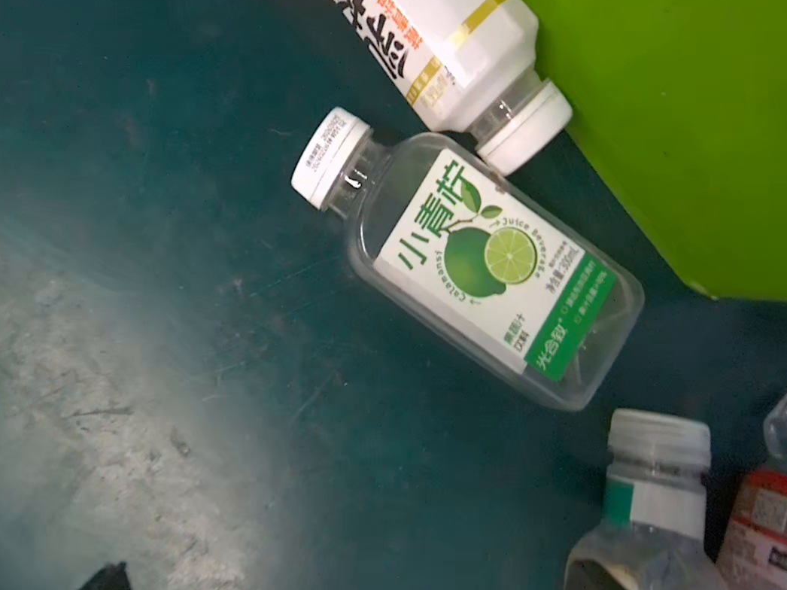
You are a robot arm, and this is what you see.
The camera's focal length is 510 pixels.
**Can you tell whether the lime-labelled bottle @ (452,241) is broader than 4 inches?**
No

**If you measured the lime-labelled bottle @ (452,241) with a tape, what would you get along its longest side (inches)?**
6.0

